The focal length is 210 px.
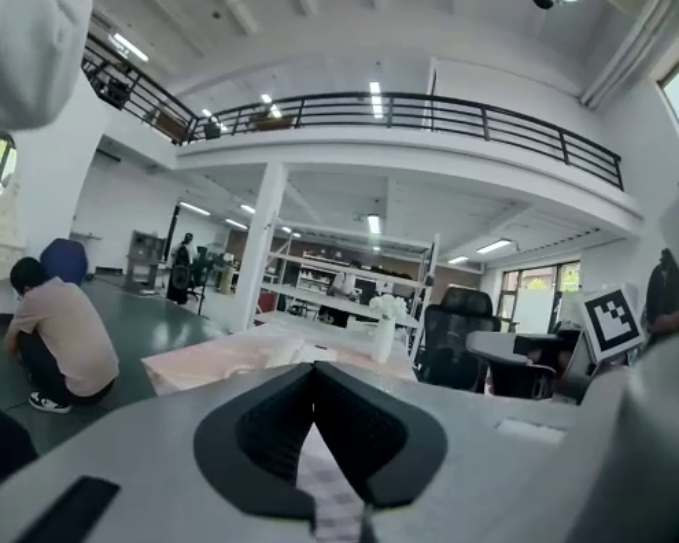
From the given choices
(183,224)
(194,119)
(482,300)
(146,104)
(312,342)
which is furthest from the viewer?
(183,224)

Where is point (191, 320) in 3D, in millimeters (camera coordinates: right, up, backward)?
(-2118, -745, -2530)

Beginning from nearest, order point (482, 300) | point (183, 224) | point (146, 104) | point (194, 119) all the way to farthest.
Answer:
1. point (482, 300)
2. point (146, 104)
3. point (194, 119)
4. point (183, 224)

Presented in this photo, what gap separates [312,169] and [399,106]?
152.3cm

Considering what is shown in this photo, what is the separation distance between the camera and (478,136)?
2.057m

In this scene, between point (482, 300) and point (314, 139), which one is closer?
point (482, 300)

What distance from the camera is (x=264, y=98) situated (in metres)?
3.888

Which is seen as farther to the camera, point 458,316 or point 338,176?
point 338,176

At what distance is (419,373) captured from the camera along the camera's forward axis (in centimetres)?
123.7

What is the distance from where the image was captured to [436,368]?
3.974 feet

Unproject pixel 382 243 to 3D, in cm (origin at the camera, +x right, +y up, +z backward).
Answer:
(52.7, 34.3, -253.1)

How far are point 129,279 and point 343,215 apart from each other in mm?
4901

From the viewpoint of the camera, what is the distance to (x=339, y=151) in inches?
88.47

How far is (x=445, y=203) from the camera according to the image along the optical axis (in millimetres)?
3082

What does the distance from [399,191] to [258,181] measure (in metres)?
2.572

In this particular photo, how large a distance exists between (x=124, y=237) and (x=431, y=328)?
5.248 metres

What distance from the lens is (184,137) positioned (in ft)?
9.652

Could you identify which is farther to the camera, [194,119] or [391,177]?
[194,119]

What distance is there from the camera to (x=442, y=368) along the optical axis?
3.945ft

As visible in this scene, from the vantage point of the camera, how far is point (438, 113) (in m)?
2.239

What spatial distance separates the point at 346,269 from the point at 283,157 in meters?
1.696

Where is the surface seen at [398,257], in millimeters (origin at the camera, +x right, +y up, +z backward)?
(1736, 411, -6026)

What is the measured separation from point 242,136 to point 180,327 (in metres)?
2.862
